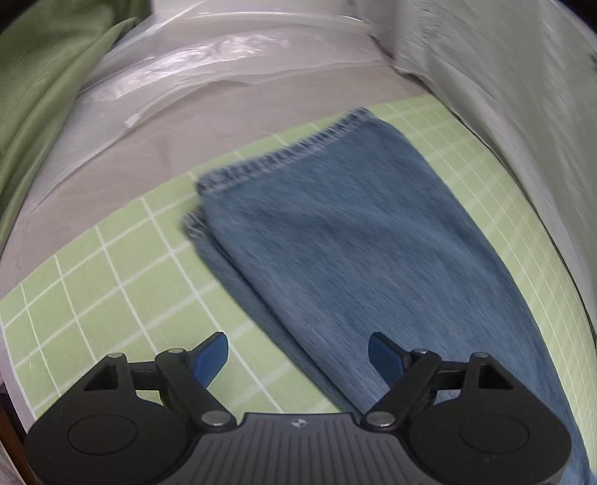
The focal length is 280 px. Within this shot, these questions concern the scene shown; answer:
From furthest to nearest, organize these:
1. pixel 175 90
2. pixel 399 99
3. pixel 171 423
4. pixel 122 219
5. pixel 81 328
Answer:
pixel 399 99 → pixel 175 90 → pixel 122 219 → pixel 81 328 → pixel 171 423

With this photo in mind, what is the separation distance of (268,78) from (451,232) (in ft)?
0.91

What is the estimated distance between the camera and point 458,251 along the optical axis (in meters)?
0.25

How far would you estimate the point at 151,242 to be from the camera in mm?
196

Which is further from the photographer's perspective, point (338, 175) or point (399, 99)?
point (399, 99)

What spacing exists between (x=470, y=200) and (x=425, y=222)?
0.10 meters

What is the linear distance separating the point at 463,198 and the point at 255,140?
250mm

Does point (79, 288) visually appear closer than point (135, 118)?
Yes

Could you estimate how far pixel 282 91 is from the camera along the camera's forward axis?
28.4cm

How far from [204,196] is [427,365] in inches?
7.31

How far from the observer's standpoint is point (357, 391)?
0.619 feet

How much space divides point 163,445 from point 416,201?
280 mm

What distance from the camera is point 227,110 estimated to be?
0.26 meters

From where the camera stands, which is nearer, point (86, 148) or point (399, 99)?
point (86, 148)

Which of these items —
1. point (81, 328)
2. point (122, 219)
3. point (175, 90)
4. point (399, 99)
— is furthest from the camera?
point (399, 99)

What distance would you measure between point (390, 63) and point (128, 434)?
1.830 ft

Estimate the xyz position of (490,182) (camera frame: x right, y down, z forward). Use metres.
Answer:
(0.277, -0.125, 0.324)

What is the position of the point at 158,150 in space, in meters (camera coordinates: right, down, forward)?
(-0.133, -0.111, 0.223)

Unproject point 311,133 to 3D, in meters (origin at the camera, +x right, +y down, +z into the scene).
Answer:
(0.012, -0.140, 0.265)

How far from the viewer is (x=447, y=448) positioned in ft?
0.15

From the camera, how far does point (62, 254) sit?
0.17m

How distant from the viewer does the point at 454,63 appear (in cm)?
31.6

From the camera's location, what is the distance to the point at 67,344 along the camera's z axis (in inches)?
6.08
